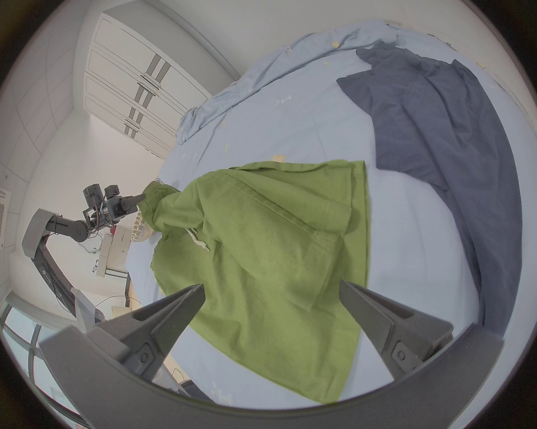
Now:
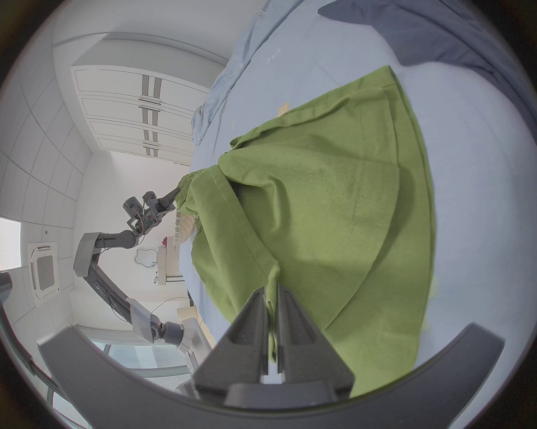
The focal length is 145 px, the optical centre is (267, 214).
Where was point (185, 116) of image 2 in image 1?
[177, 110]
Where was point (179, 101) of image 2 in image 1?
[177, 93]
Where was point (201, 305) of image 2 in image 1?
hidden
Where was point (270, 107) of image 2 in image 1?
[267, 150]
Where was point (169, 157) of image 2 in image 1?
[145, 143]
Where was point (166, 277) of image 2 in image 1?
[106, 269]
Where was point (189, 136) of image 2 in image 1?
[173, 130]
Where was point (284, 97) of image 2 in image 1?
[282, 148]
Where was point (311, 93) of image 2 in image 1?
[304, 158]
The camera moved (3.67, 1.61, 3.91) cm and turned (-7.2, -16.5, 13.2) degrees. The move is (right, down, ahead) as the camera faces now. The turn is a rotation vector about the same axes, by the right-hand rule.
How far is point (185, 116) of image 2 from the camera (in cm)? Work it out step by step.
Same point in image 1: (177, 110)
Lens distortion: too large to triangulate
Depth by eye ≈ 120.2 cm
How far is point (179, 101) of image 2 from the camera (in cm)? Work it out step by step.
Same point in image 1: (177, 93)
Lens distortion: too large to triangulate
Depth by eye ≈ 100.2 cm
